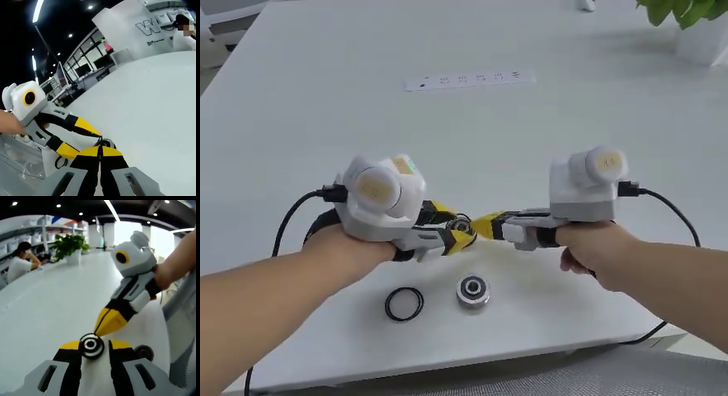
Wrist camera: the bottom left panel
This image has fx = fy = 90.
The distance between the lens and the metal wheel at (91, 346) is 12.6 centimeters.
The surface at (127, 236) has a depth from the camera of 370.2 centimeters.
The distance separating the surface at (32, 313) and the metal wheel at (91, 346) is roughly 21.8 centimeters.
Relative to the camera, the surface at (144, 284) sits at a depth of 11.4 centimeters.
